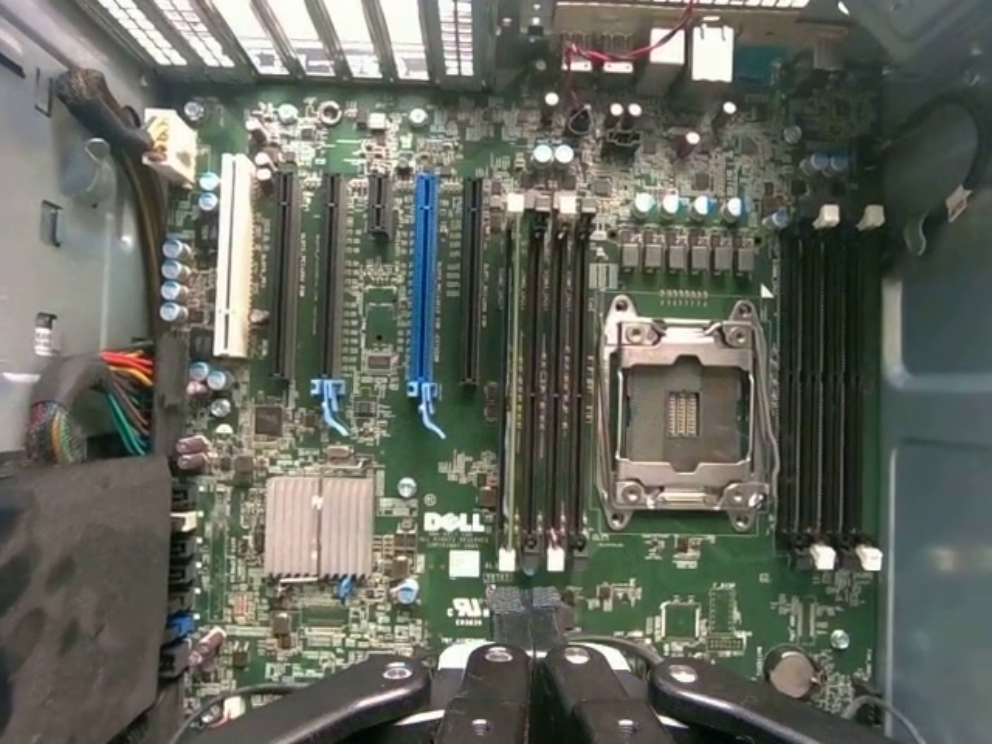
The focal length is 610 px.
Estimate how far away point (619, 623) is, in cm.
27.0
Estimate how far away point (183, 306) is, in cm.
26.7
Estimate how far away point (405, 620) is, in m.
0.27
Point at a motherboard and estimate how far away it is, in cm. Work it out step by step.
Location: (507, 347)
Edge pixels: (189, 397), (873, 397)
Span in the image = 873 - 189 = 684 px
Real span ~ 30.5 cm
Distance from the camera = focal length * real span / span in the image = 610 * 30.5 / 684 = 27.2 cm
